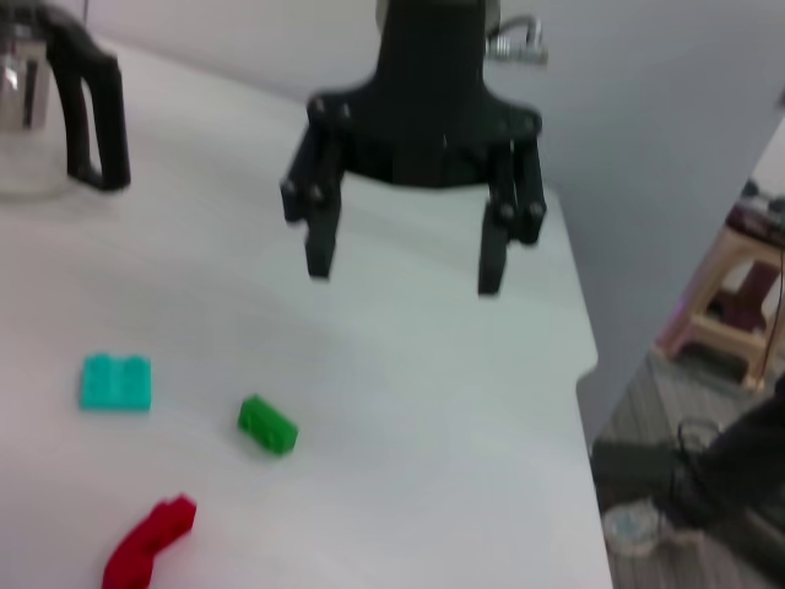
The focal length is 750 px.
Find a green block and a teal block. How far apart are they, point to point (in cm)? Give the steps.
Green block: pixel (266, 425), depth ≈ 36.3 cm
Teal block: pixel (117, 382), depth ≈ 36.3 cm
Gap in the image plane ≈ 7.5 cm
Depth gap = 36.3 - 36.3 = 0.0 cm
Straight-line distance = sqrt(gap in the image plane^2 + depth gap^2) = sqrt(7.5^2 + 0.0^2) = 7.5 cm
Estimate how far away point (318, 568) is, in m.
0.315
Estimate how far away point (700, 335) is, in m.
2.295
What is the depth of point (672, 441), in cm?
188.1
